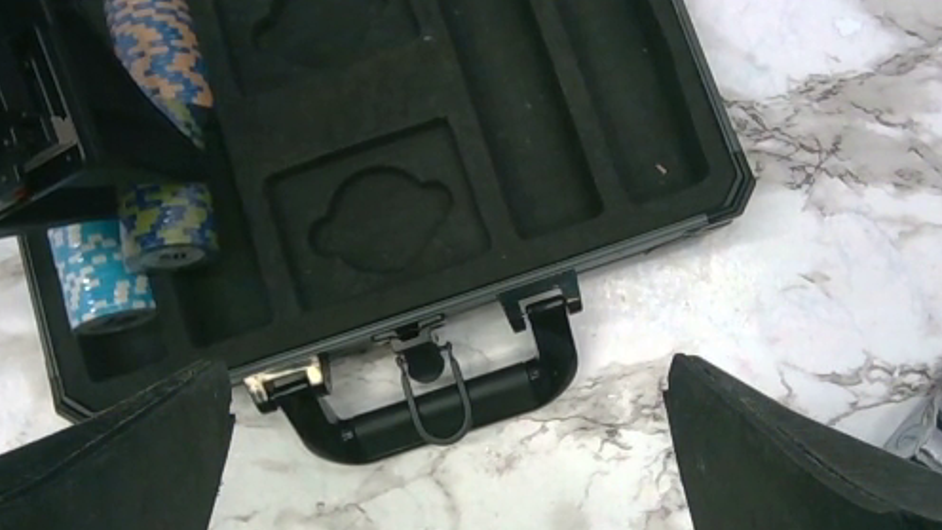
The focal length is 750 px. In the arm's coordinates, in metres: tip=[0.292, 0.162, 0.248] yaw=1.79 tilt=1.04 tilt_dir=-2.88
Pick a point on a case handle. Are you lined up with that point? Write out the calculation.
Case handle: pixel (464, 407)
Spot straight below the gripper: (502, 394)
Gap right in the image ≈ -0.018 m
Gap up in the image ≈ -0.006 m
Image right, in the arm's axes = (cos(yaw), sin(yaw)) = (cos(1.79), sin(1.79)) = (-0.217, 0.976)
Image up, in the arm's axes = (-sin(yaw), cos(yaw)) = (-0.976, -0.217)
Move = gap right · image right + gap up · image up = -0.018 · (-0.217, 0.976) + (-0.006) · (-0.976, -0.217) = (0.010, -0.016) m
New position = tip + move = (0.292, 0.162) + (0.010, -0.016) = (0.302, 0.146) m
Length of the move = √(0.010² + (-0.016)²) = 0.019 m
Lined up (within 0.02 m)? 0.019 < 0.02, so yes
